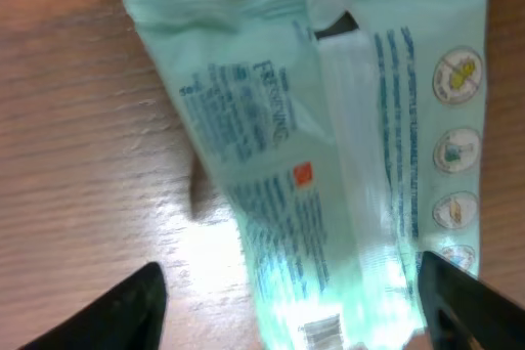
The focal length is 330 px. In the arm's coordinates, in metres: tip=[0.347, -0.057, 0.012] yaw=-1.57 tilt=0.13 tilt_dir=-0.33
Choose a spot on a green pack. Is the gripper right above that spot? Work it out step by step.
Green pack: pixel (333, 120)
Spot straight below the gripper: (281, 266)
Error right in the picture ~ 0.015 m
Error up in the picture ~ 0.046 m
Picture right, in the arm's axes = (cos(yaw), sin(yaw)) = (cos(-1.57), sin(-1.57)) = (0.001, -1.000)
Picture up, in the arm's axes = (-sin(yaw), cos(yaw)) = (1.000, 0.001)
Move = error right * picture right + error up * picture up = 0.015 * (0.001, -1.000) + 0.046 * (1.000, 0.001) = (0.046, -0.015) m
Target = tip + move = (0.347, -0.057) + (0.046, -0.015) = (0.393, -0.072) m
Length of the move = sqrt(0.046**2 + (-0.015)**2) = 0.048 m
Lined up (within 0.02 m)? 0.048 >= 0.02, so no
